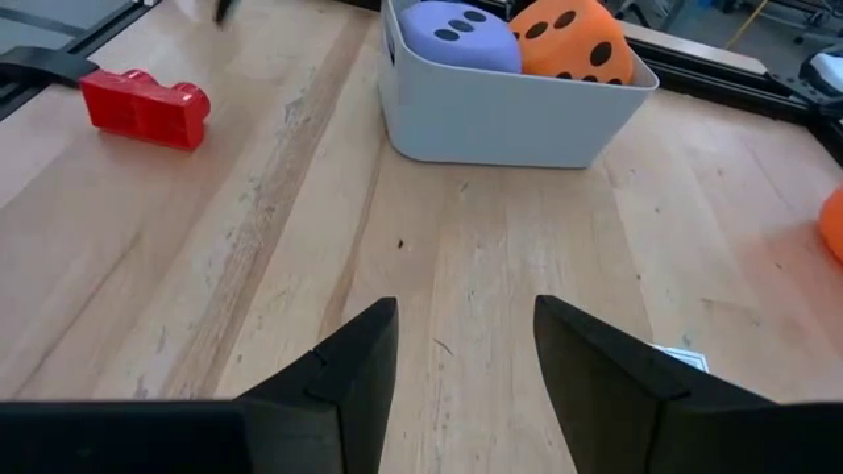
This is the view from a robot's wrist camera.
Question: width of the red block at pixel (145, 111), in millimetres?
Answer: Looks like 41 millimetres.

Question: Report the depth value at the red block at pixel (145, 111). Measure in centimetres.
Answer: Depth: 25.7 centimetres.

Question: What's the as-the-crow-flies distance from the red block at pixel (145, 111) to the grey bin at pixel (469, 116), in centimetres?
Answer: 20.3 centimetres

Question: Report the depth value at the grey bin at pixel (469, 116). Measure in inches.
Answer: It's roughly 11.3 inches from the lens.

